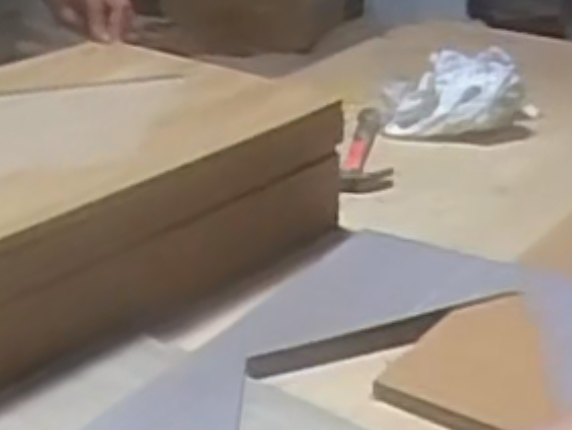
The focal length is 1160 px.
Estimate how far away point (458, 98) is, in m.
1.64
